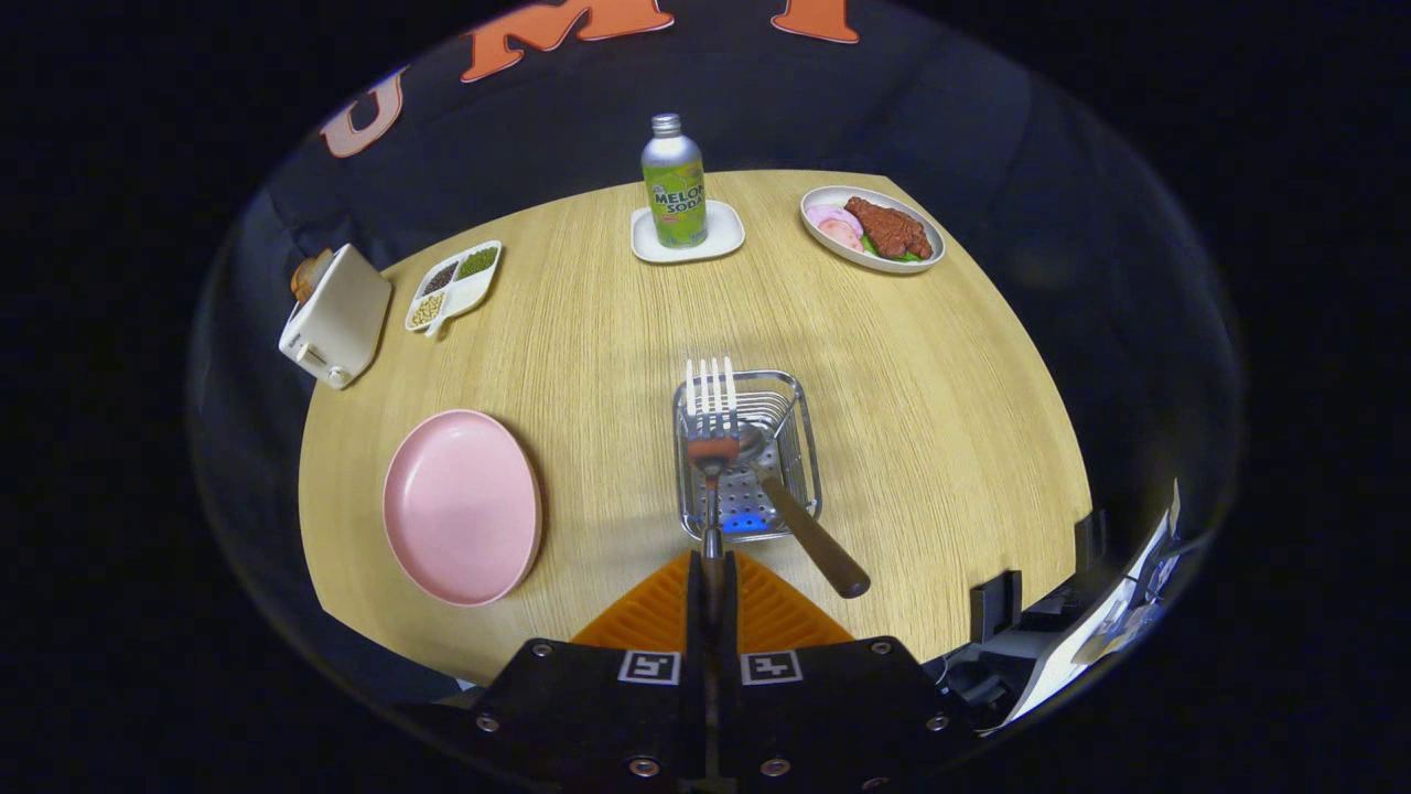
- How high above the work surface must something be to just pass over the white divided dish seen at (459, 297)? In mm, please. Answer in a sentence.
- Its top is 25 mm up.
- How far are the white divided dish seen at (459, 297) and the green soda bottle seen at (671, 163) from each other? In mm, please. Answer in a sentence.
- That's roughly 343 mm.
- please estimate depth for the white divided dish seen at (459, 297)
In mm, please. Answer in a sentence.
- That's 382 mm.
